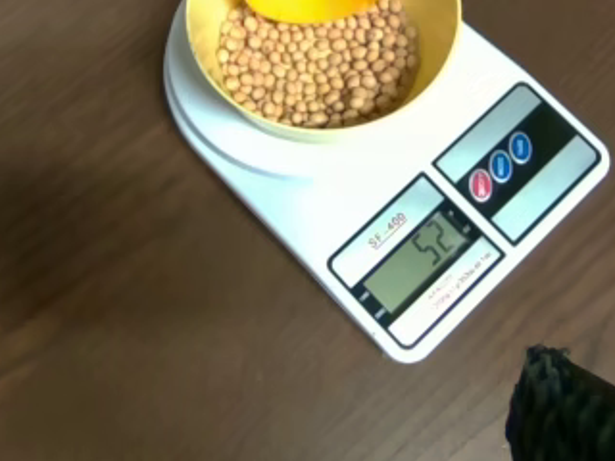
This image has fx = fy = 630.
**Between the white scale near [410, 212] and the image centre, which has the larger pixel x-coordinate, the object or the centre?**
The object.

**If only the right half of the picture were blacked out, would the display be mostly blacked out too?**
Yes.

